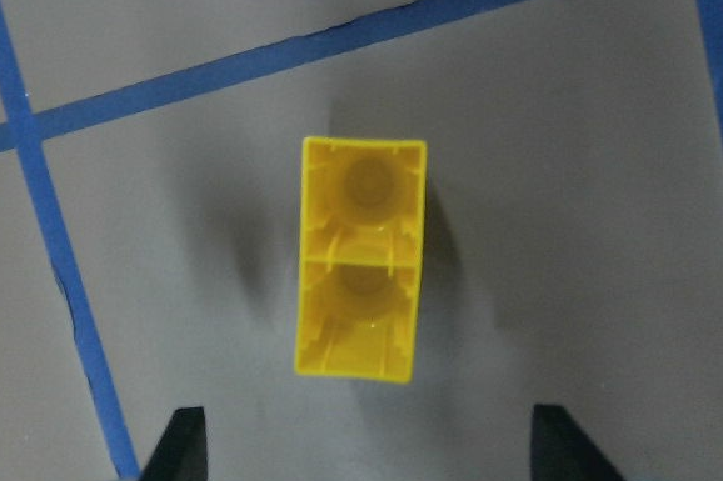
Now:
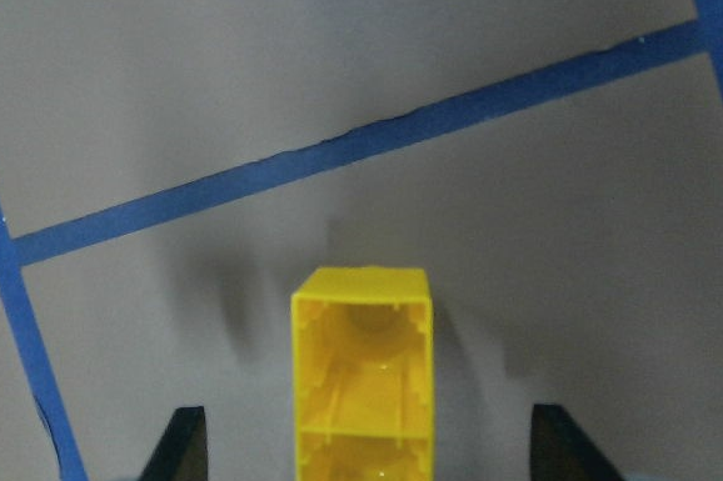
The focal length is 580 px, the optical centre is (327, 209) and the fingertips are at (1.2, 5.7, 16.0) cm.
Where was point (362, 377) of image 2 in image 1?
[358, 236]
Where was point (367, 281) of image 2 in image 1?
[368, 139]
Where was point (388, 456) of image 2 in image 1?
[377, 311]
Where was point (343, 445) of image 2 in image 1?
[338, 296]
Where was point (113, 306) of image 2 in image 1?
[128, 180]
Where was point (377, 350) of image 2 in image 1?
[371, 220]
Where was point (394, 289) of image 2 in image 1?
[393, 140]
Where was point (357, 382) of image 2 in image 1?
[353, 238]
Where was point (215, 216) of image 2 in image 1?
[227, 96]
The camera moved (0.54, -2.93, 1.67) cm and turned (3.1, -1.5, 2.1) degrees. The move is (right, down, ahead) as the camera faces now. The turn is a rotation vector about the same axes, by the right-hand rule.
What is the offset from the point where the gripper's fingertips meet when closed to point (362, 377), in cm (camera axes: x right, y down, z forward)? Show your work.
Match in image 1: (358, 236)
Lens distortion: small
With the camera's turn undone = (358, 236) rotated by (-3.1, 1.5, -2.1) degrees = (375, 266)
Shift in y = 266 - 377 = -111 px
Pixels from centre = 266 - 209 = 57 px
Depth = (focal length · move down - pixels from centre · move ahead) / shift = (580 · (-2.93) - 57 · 1.67) / (-111) = (-1699.4 - 95.19) / (-111) = -1794.59 / (-111) = 16.2 cm
Right of the camera = (x - centre x) · depth / focal length = (362 - 327) · 16.2 / 580 = 1.0 cm
Down from the camera = (y - centre y) · depth / focal length = (377 - 209) · 16.2 / 580 = 4.7 cm
Offset = (right, down, depth) - fingertips = (1.0, 4.7, 16.2) - (1.2, 5.7, 16.0) = (-0.2, -1.0, 0.2) cm
Between the fingers? maybe
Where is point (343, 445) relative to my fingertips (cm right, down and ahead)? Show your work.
Match in image 1: (338, 296)
Lens distortion: small
With the camera's turn undone = (338, 296) rotated by (-3.1, 1.5, -2.1) degrees = (357, 328)
Shift in y = 328 - 445 = -117 px
Pixels from centre = 328 - 209 = 119 px
Depth = (focal length · move down - pixels from centre · move ahead) / shift = (580 · (-2.93) - 119 · 1.67) / (-117) = (-1699.4 - 198.73) / (-117) = -1898.13 / (-117) = 16.2 cm
Right of the camera = (x - centre x) · depth / focal length = (343 - 327) · 16.2 / 580 = 0.4 cm
Down from the camera = (y - centre y) · depth / focal length = (445 - 209) · 16.2 / 580 = 6.6 cm
Offset = (right, down, depth) - fingertips = (0.4, 6.6, 16.2) - (1.2, 5.7, 16.0) = (-0.8, 0.9, 0.2) cm
Between the fingers? yes
